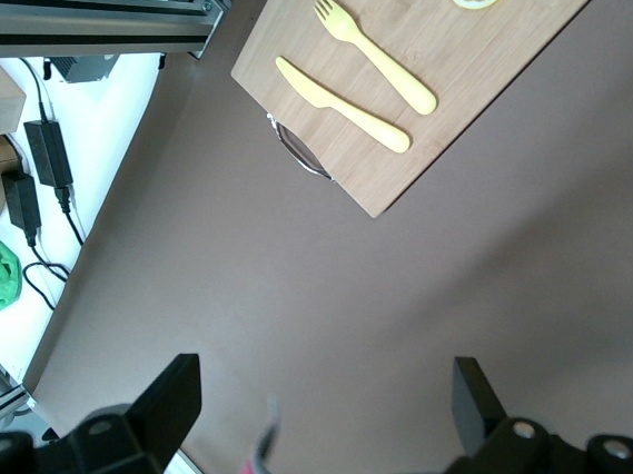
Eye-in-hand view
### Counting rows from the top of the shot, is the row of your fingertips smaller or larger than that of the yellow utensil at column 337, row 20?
Larger.

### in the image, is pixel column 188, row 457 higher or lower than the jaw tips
Lower.

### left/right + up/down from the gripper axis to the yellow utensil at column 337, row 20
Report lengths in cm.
0.7 cm to the left, then 21.2 cm up.

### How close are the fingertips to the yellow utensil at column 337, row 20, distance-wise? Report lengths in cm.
Approximately 35.0 cm.

